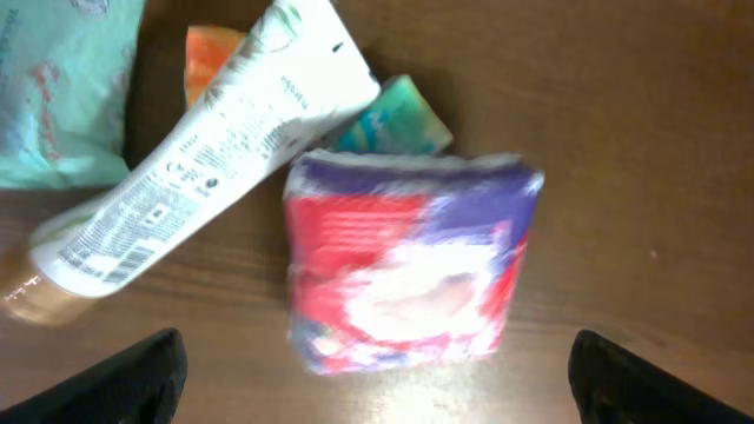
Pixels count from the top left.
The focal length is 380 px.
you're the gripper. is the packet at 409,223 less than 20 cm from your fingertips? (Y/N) Y
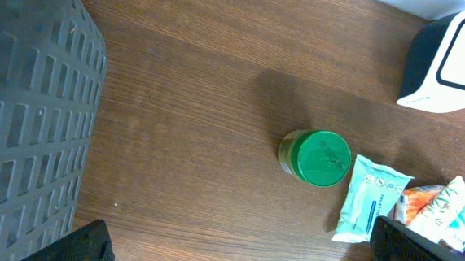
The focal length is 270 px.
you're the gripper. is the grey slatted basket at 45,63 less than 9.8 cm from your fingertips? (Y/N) N
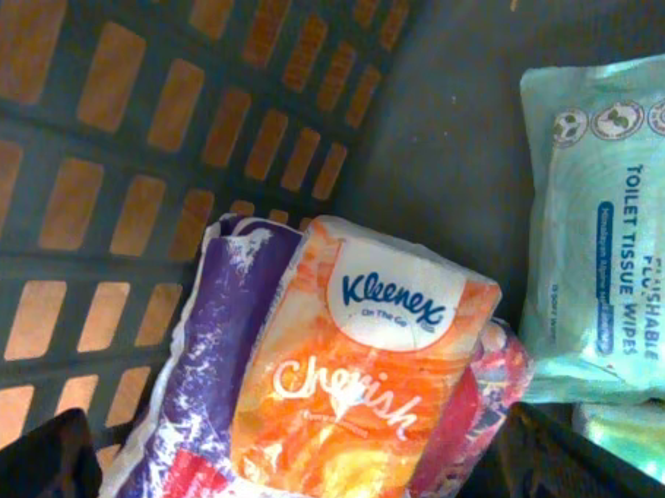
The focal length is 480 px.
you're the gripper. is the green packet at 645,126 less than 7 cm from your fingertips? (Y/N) N
